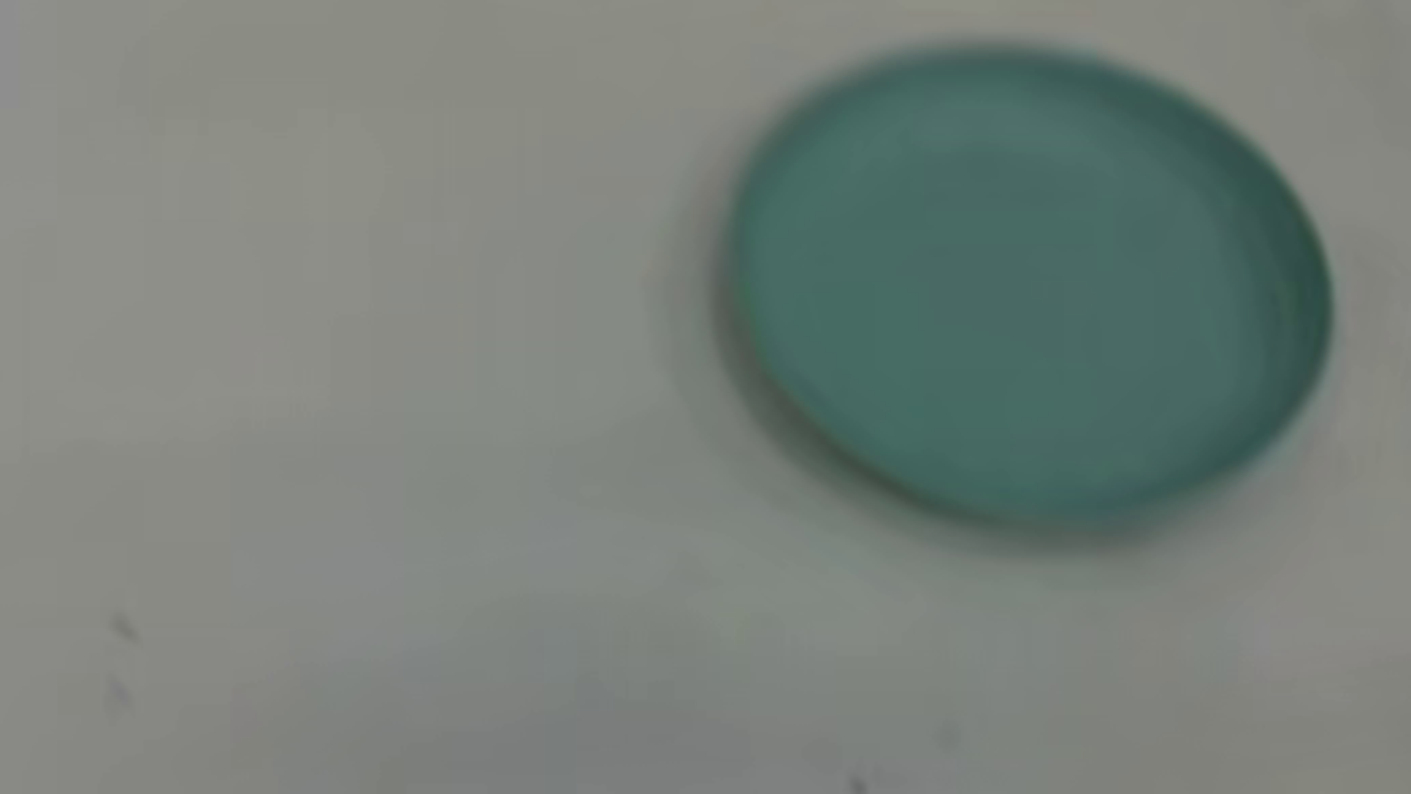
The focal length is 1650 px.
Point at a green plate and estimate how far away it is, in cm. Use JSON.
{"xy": [1025, 275], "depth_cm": 54.4}
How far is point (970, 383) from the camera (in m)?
0.524
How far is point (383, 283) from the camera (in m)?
0.521
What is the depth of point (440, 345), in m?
0.513
